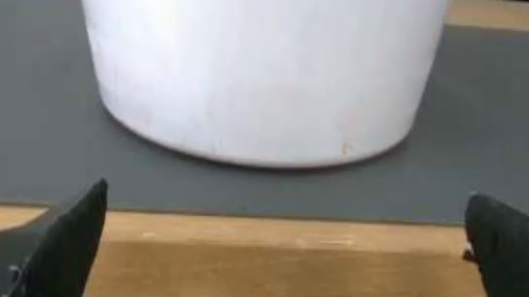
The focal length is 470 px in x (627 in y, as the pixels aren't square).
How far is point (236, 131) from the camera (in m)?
0.22
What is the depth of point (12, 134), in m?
0.24
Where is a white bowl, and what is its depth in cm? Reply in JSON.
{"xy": [266, 13], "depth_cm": 19.3}
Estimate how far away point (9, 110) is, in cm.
26.5
